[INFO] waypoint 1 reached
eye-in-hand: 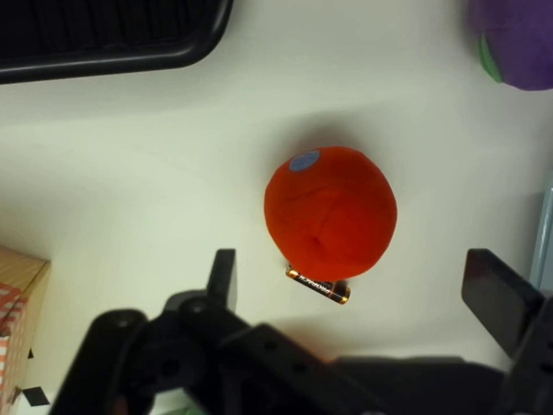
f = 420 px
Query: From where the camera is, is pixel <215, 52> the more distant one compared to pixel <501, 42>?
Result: Yes.
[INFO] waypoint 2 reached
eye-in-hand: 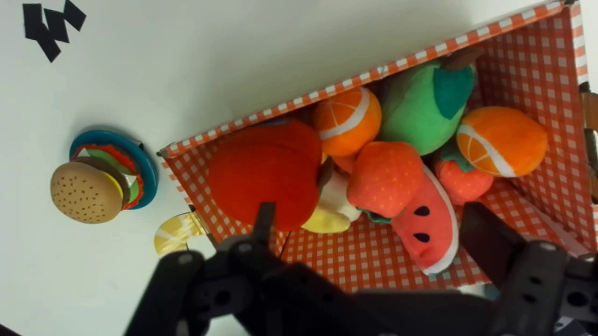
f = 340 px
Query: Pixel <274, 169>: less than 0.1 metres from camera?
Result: No.
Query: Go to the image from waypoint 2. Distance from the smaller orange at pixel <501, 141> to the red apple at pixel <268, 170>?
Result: Roughly 0.154 metres.
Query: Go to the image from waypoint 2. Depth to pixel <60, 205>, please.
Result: Roughly 0.322 metres.
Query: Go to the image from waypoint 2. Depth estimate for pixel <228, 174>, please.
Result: Roughly 0.209 metres.
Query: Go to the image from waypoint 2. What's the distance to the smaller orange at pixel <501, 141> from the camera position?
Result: Roughly 0.226 metres.
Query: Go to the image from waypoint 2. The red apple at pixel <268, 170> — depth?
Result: Roughly 0.201 metres.
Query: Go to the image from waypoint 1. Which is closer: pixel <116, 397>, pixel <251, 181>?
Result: Pixel <116, 397>.
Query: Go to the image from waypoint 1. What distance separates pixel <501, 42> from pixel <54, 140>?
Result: Roughly 0.277 metres.
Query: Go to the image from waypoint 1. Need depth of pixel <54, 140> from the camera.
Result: Roughly 0.287 metres.
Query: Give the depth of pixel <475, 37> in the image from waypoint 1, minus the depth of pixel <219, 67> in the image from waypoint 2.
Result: -0.047 metres.
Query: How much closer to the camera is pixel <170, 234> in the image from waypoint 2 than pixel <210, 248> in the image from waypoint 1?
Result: 0.059 metres.
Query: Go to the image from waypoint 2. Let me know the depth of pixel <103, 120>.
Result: Roughly 0.349 metres.
